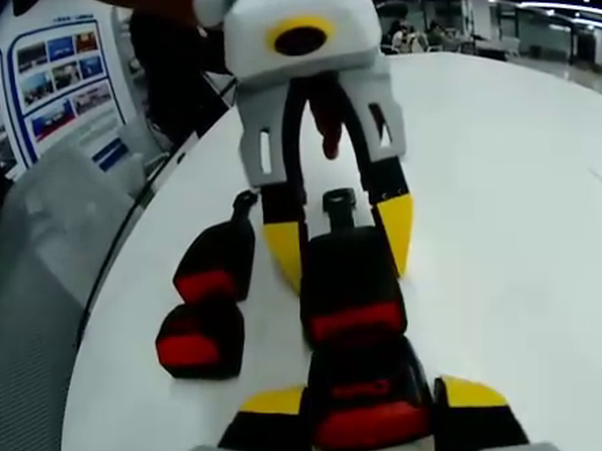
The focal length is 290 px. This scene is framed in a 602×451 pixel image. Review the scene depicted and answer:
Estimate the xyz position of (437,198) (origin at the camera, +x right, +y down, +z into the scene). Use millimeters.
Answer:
(112, -25, 218)

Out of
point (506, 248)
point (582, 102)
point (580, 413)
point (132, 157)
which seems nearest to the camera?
point (580, 413)

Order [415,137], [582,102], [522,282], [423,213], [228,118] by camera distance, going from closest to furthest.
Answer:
[522,282] < [423,213] < [415,137] < [582,102] < [228,118]

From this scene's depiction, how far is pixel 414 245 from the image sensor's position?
0.183 m

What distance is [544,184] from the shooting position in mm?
193

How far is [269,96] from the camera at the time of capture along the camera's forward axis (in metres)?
0.155

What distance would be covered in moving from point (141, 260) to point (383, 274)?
0.267 m

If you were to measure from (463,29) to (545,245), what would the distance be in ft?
20.523

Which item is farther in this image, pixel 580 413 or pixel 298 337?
pixel 298 337

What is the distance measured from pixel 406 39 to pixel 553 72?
113.23 inches

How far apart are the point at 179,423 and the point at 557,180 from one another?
0.366m

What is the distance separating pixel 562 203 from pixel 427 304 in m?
0.166

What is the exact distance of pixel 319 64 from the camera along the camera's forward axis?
5.15 inches

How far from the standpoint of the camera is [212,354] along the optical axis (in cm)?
13.6

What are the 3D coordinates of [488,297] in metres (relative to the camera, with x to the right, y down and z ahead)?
(0.105, 0.040, 0.132)

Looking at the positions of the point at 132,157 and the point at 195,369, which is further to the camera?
the point at 132,157

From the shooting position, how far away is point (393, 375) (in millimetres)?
94

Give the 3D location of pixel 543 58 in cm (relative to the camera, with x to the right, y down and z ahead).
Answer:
(424.9, -347.1, 327.4)

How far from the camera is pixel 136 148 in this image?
1666 mm

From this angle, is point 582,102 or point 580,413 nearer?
point 580,413

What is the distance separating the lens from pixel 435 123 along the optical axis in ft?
1.161

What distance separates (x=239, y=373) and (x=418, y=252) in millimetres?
136

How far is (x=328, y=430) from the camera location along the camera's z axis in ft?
0.285
